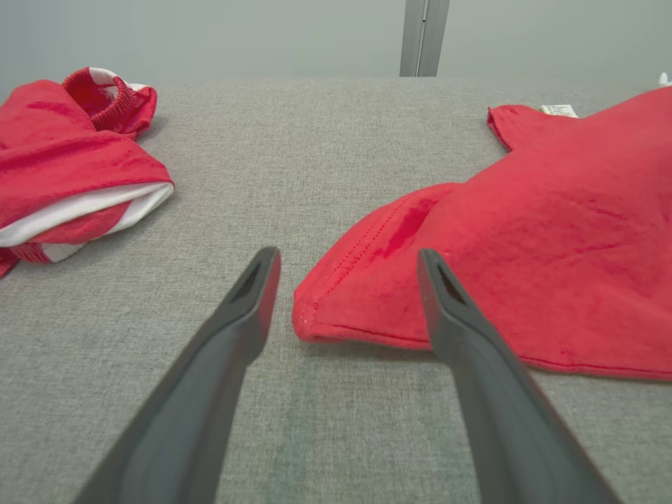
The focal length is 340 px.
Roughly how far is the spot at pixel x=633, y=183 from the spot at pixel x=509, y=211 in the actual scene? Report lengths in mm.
69 millimetres
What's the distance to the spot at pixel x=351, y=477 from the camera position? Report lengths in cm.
Maybe 11.9 centimetres.
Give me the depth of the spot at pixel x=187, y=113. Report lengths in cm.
29.7 centimetres from the camera.
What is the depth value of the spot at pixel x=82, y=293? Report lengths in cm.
It's 16.7 centimetres away.
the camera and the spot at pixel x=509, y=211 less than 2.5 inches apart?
no
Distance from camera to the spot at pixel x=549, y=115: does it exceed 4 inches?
yes
